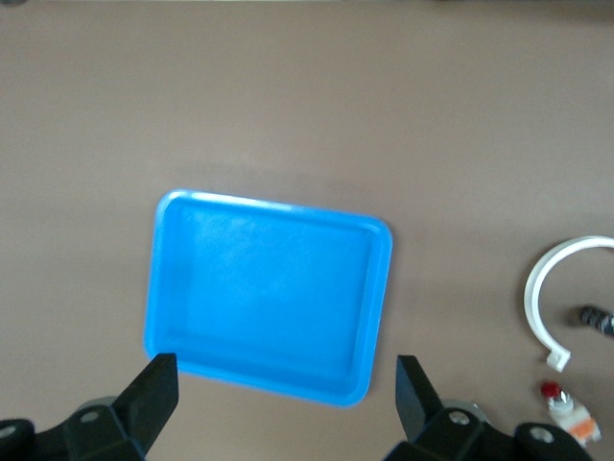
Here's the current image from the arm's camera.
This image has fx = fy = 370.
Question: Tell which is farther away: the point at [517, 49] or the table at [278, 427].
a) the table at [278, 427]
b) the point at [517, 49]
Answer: a

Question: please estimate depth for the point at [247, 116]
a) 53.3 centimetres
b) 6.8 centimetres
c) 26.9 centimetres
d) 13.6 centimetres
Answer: a

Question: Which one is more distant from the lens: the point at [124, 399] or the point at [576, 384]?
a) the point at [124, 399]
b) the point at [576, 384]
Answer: b

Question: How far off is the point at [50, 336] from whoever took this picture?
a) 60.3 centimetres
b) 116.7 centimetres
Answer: a

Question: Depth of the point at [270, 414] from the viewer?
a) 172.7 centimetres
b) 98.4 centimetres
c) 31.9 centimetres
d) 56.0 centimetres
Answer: d

